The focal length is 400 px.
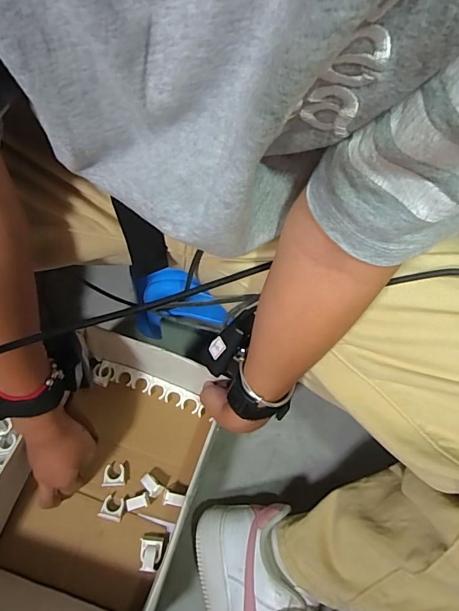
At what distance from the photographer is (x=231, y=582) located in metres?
0.435

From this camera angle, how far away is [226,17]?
0.150 m

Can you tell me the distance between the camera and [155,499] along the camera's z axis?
543mm

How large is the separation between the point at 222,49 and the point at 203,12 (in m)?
0.015

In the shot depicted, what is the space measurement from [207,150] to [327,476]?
19.41 inches

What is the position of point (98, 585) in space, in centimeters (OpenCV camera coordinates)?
(-16.0, 34.3, 49.5)

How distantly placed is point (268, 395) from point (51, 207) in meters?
0.232

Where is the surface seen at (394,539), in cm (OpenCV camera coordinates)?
(14.1, 19.9, 34.5)

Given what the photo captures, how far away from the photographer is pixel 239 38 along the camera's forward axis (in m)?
0.158

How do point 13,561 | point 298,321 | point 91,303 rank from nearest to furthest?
1. point 298,321
2. point 13,561
3. point 91,303

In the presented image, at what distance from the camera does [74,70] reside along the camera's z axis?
0.650ft

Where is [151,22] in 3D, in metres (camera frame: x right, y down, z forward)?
(-0.033, -0.120, 0.171)

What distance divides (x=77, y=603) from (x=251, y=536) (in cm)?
23.2

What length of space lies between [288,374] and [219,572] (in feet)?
0.918

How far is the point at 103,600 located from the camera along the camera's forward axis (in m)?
0.487

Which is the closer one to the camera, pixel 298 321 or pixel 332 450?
pixel 298 321

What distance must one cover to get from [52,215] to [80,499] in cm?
38.9

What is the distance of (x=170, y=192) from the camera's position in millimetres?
238

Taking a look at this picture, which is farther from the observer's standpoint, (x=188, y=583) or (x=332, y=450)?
(x=332, y=450)

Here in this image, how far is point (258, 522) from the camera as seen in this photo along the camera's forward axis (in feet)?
1.481

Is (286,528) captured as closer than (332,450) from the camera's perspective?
Yes

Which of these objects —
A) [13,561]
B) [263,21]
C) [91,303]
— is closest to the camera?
[263,21]

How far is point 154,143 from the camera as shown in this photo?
0.786 feet
